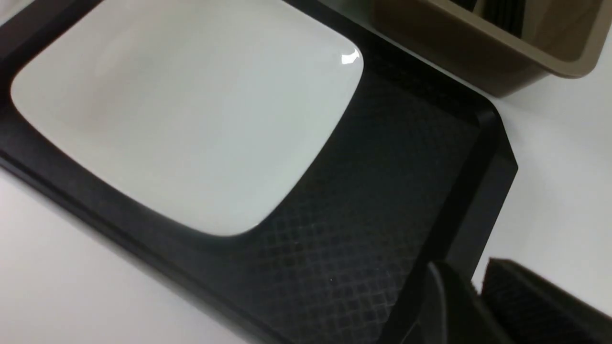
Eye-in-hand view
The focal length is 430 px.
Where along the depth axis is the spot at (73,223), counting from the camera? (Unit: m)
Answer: 0.334 metres
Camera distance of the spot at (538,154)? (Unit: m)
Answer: 0.448 metres
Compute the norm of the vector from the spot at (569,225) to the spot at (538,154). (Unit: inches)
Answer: 3.0 inches
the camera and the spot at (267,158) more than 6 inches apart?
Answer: yes
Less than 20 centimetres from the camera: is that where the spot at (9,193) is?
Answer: no
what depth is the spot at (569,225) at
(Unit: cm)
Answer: 41.9 centimetres
